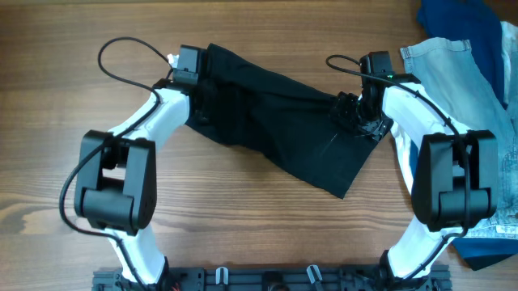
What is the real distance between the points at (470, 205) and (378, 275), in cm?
29.4
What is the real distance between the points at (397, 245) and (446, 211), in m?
0.200
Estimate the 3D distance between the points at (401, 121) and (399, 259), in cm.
24.5
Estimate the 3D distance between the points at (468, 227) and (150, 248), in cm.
49.0
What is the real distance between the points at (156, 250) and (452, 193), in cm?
48.4
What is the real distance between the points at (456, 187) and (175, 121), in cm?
43.4
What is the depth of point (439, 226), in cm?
51.1
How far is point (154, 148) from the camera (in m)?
0.492
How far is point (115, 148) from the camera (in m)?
0.506
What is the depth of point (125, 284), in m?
0.679
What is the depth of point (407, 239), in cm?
61.9
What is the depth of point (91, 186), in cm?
48.2
